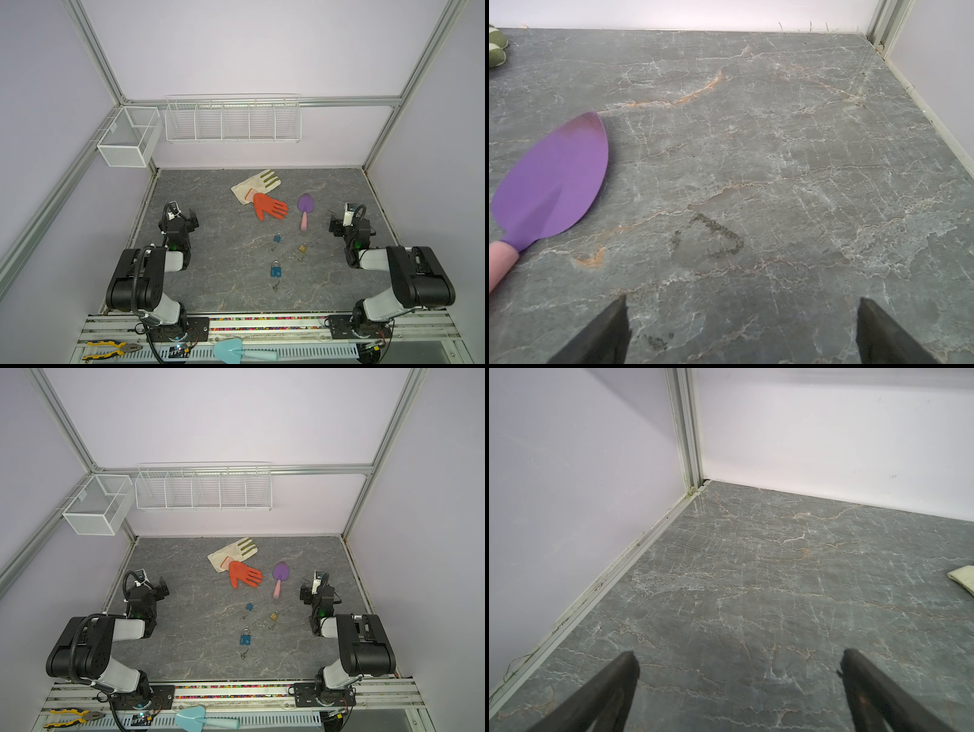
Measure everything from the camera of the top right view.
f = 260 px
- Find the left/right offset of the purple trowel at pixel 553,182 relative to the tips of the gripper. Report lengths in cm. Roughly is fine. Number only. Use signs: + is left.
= 14
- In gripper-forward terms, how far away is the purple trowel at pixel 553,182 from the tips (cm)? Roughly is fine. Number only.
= 11
